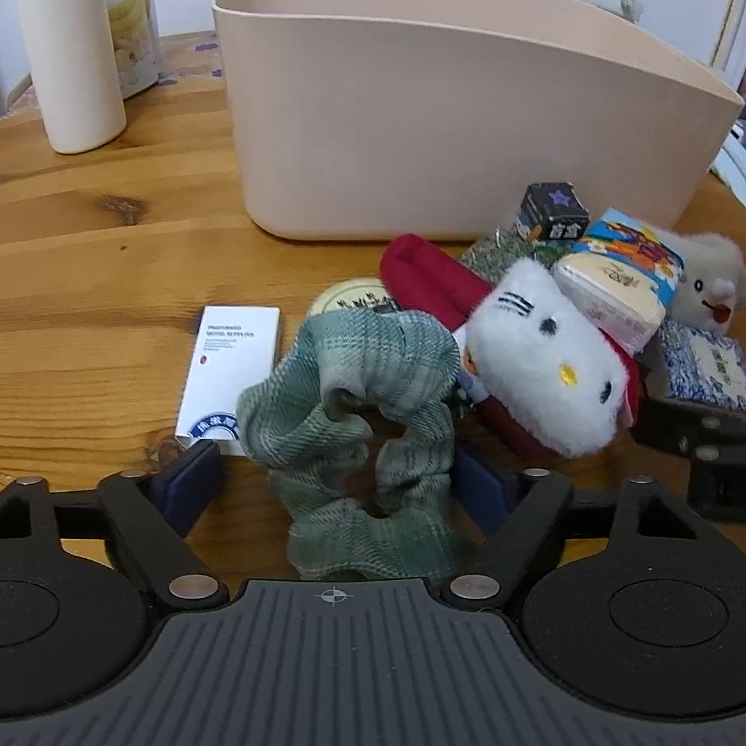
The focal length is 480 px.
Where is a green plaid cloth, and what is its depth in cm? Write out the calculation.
Location: (395, 363)
Endpoints: (348, 309), (348, 571)
Size in the image = 571 − 309 = 262 px
Actual size ≈ 7.0 cm
Distance = focal length × actual size / size in the image = 480 × 7.0 / 262 = 12.8 cm
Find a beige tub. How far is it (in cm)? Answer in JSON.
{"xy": [395, 101], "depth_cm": 16.4}
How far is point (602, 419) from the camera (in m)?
0.136
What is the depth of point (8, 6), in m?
0.398
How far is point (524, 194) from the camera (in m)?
0.206
